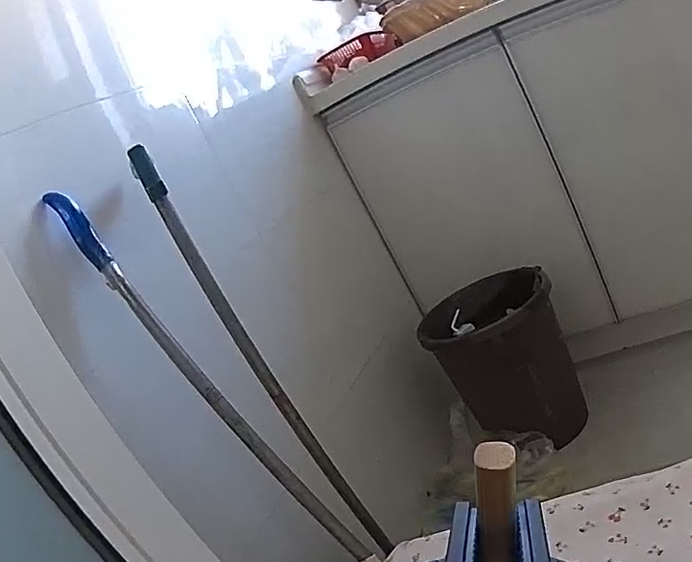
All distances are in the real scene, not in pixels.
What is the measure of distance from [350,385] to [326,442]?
0.444 feet

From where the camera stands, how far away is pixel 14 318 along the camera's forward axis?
0.454m

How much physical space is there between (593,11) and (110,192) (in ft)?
2.747

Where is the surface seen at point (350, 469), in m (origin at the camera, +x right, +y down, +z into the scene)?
(0.002, 0.301, 0.932)

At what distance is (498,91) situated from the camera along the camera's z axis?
3.482ft

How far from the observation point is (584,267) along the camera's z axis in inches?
44.56

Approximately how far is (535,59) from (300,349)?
662mm

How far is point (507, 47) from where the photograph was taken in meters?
1.022

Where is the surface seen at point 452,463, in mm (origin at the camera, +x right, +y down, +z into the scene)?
(198, 349, 1091)

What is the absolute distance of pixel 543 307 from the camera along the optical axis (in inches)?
38.49

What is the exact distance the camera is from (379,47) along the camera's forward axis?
1219 millimetres

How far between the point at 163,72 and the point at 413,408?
776mm

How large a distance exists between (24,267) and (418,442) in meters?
0.801

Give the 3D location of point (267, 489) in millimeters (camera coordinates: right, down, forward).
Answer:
(-114, 272, 764)

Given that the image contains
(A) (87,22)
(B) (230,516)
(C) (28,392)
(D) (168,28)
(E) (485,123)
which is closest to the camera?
(C) (28,392)

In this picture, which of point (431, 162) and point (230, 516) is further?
point (431, 162)

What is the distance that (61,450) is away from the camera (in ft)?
1.463

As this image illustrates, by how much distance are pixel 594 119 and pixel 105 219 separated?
0.835 metres

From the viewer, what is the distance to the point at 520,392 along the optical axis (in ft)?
3.244

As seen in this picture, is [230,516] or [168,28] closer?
[230,516]

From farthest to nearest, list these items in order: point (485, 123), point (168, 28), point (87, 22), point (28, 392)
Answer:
point (485, 123)
point (168, 28)
point (87, 22)
point (28, 392)

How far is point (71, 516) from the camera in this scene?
0.443m

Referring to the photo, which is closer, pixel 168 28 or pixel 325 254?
pixel 168 28
